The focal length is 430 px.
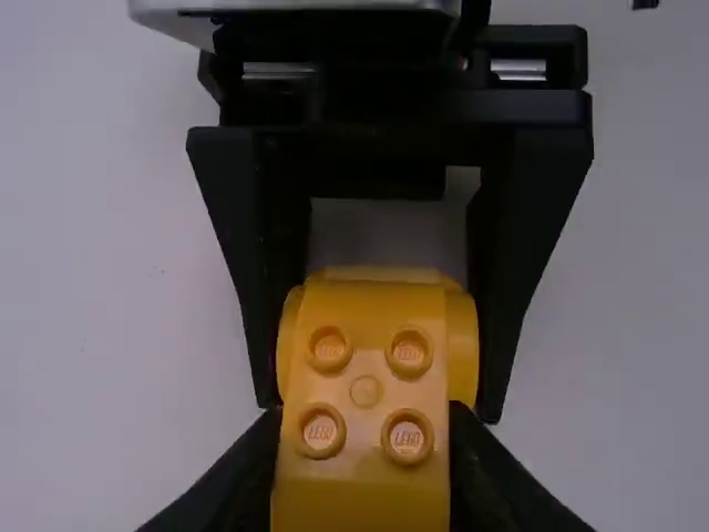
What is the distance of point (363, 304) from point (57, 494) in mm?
118

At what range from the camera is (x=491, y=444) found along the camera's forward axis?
72 millimetres

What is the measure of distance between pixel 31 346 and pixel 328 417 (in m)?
0.136

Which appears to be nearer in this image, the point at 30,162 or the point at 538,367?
the point at 538,367

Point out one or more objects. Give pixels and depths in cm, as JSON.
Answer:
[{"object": "studs", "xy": [409, 438], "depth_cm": 8.0}]

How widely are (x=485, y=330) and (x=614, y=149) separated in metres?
0.126

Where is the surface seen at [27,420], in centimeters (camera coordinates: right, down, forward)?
(-11.2, 5.0, 14.3)

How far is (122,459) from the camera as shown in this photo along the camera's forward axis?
0.135 metres

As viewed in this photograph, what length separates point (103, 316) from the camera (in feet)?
0.524

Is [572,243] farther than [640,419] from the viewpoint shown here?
Yes

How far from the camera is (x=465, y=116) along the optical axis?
10.0 cm

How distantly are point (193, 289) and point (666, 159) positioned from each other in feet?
0.661

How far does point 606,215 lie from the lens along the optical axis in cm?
17.0

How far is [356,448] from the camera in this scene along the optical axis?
7.9 centimetres

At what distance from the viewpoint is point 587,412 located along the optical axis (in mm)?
134

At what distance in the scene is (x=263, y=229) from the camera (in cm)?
11.0

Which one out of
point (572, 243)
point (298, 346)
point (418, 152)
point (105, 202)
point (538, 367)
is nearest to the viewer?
point (298, 346)

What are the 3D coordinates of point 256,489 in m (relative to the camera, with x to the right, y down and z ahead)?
(-0.017, 0.035, 0.069)
